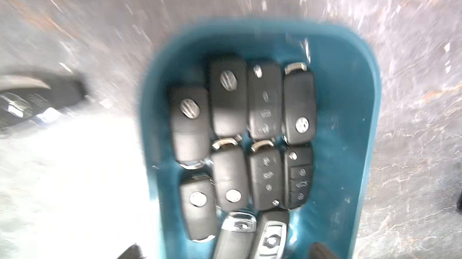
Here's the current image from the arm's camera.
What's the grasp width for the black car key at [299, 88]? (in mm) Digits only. 32
